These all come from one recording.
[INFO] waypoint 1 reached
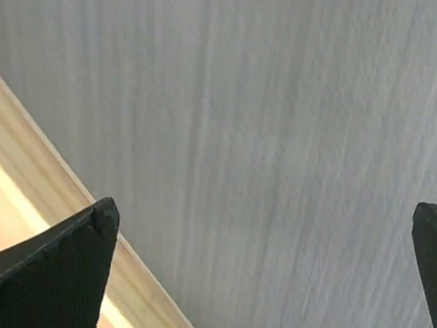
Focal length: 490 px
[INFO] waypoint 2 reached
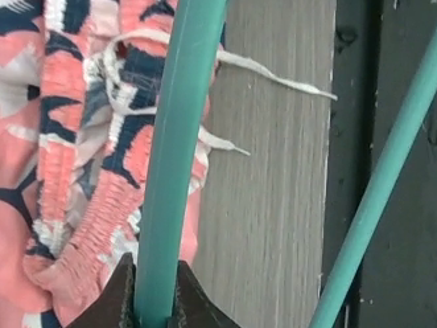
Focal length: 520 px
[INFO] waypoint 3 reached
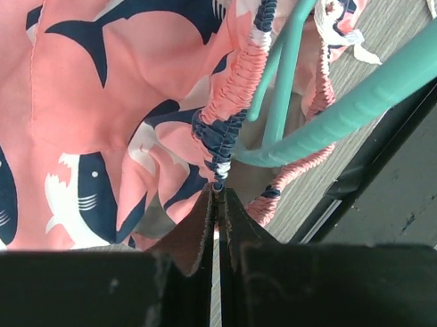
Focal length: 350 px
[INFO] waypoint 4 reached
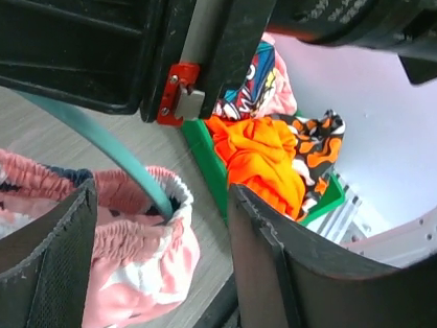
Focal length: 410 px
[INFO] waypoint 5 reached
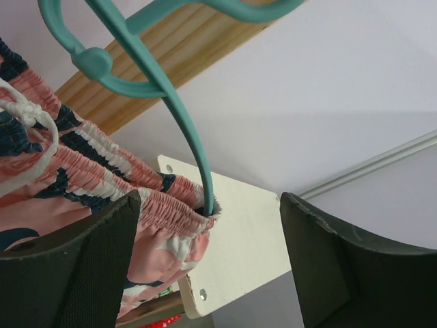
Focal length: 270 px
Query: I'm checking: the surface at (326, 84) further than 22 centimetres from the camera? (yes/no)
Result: yes
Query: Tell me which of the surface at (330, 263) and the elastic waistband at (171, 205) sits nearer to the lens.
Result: The surface at (330, 263) is closer to the camera.
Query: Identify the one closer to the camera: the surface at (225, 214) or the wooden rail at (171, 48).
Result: Going with the wooden rail at (171, 48).
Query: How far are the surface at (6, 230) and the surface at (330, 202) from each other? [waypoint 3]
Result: Close to 23.8 centimetres.
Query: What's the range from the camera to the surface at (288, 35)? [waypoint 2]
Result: Maybe 37.7 centimetres.
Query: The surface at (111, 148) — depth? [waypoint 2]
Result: Roughly 30.9 centimetres.
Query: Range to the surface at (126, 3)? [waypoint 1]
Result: 33.1 centimetres or so.
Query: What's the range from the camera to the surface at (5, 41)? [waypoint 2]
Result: About 30.9 centimetres.
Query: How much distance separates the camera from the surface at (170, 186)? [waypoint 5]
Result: Depth: 18.7 centimetres.
